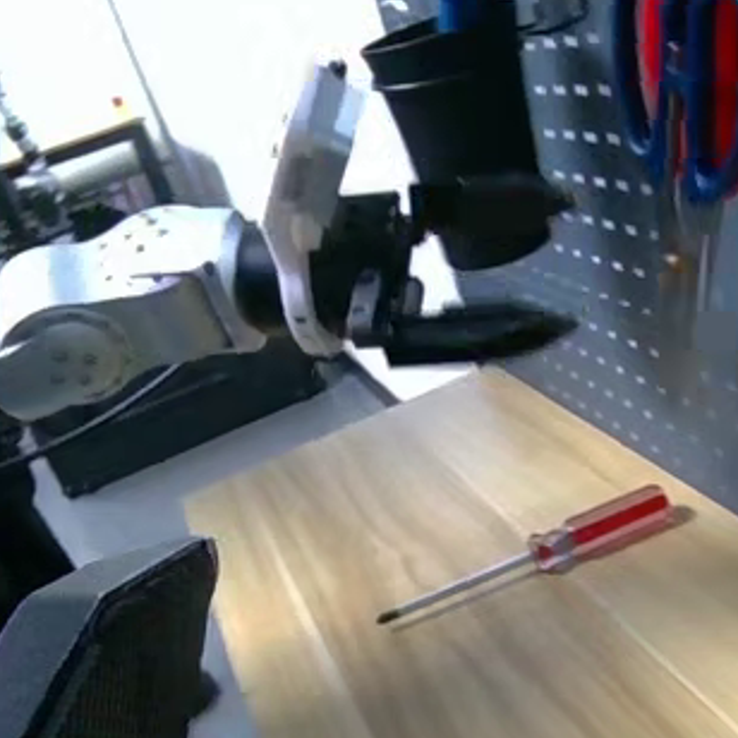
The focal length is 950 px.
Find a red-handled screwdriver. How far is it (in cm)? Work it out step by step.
Position in the image: (640, 513)
Endpoints: (376, 620), (667, 501)
Apparent size = √((667 - 376)² + (620 - 501)²) = 314 px
True size ≈ 18.3 cm
Distance from the camera = focal length · true size / apparent size = 950 · 18.3 / 314 = 55.4 cm
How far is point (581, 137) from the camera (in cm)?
52.2
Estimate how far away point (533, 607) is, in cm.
51.8
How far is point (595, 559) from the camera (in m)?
0.544
